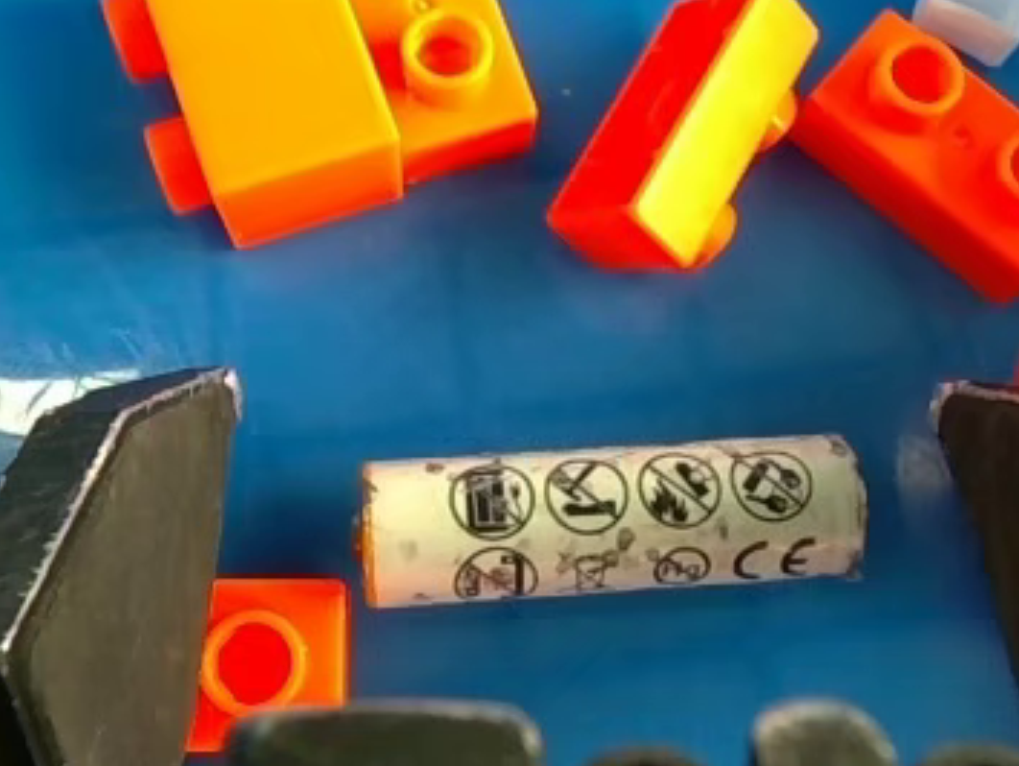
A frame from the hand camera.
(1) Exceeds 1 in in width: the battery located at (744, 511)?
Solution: no
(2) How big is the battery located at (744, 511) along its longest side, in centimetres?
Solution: 4.9
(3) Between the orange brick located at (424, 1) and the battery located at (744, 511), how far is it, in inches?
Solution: 2.5
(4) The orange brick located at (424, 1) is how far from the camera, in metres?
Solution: 0.120
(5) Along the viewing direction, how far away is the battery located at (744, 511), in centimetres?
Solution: 11.0
